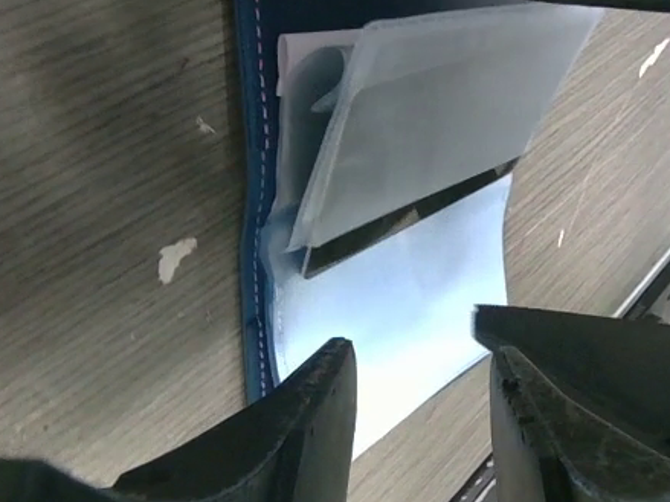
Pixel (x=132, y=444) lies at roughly 14.8 cm from the camera.
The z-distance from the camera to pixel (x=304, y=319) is 17.0 cm.
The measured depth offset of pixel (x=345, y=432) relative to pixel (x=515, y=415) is 2.7 cm.
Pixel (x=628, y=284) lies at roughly 36.3 cm from the camera.
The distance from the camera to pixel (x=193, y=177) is 13.4 cm.
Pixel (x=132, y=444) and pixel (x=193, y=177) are 6.0 cm apart.
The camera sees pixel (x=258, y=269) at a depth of 15.3 cm.
